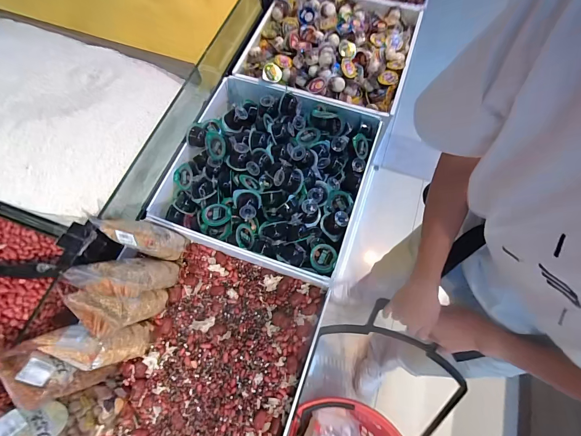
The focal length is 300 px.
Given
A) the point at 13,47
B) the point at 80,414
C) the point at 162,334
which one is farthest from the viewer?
the point at 13,47

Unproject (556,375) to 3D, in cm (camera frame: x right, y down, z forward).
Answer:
(36.2, 21.4, 41.2)

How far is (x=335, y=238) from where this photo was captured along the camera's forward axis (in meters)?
0.636

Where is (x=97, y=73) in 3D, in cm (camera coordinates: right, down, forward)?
(-38.7, -29.0, 60.9)

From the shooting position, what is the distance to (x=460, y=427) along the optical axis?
4.007ft

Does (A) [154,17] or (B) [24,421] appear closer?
(B) [24,421]

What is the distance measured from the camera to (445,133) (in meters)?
0.351

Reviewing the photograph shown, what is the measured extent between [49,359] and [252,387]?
1.002 ft

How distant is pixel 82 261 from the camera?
49.1 cm

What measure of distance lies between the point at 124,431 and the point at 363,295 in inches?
35.52

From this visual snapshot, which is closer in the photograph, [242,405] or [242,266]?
[242,405]

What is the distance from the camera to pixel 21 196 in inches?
20.46

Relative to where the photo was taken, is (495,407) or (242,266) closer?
(242,266)

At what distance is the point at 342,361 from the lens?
1223 mm

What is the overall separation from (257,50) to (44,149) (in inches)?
20.76

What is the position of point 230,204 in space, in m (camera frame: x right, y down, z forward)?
(-0.125, -0.028, 0.636)

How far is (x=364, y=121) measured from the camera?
715 millimetres

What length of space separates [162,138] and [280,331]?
0.440 m

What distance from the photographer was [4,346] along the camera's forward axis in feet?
1.415

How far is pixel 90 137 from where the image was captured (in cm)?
54.8

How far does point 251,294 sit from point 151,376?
21.6cm

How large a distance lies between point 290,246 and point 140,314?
0.297 m

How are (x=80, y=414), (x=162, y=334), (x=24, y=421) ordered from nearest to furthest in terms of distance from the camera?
(x=24, y=421), (x=80, y=414), (x=162, y=334)
